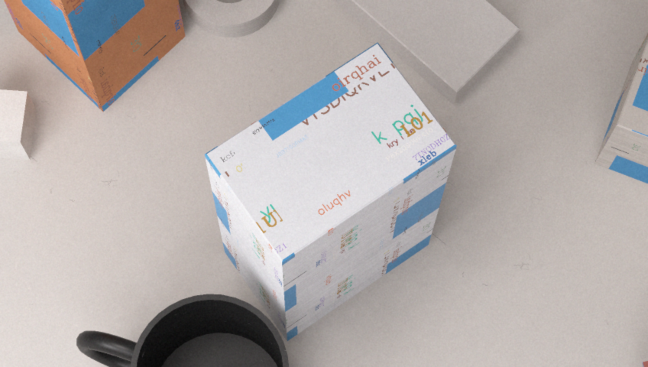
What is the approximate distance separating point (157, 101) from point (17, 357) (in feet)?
0.556

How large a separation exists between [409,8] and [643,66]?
14.3 cm

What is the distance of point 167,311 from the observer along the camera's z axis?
2.448 feet

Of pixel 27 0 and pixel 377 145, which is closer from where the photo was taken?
pixel 377 145

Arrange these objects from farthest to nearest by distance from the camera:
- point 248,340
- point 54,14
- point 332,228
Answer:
point 248,340 → point 54,14 → point 332,228

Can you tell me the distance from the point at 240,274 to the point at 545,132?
19.7 centimetres

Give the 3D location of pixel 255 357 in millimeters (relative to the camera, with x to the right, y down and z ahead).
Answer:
(-38, 97, 820)

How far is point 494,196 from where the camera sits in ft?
2.803

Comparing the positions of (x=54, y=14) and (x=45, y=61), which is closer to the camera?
(x=54, y=14)

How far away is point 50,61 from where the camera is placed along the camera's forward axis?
34.51 inches

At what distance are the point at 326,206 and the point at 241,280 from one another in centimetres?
17.9

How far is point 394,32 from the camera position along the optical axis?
86.2 centimetres

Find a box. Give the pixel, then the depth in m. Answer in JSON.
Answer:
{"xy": [330, 189], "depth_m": 0.673}

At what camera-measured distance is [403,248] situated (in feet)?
2.652

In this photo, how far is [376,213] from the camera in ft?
2.287

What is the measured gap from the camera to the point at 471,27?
2.833ft

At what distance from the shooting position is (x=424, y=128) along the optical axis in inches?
26.89

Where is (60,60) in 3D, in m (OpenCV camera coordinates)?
(-0.151, -0.070, 0.847)
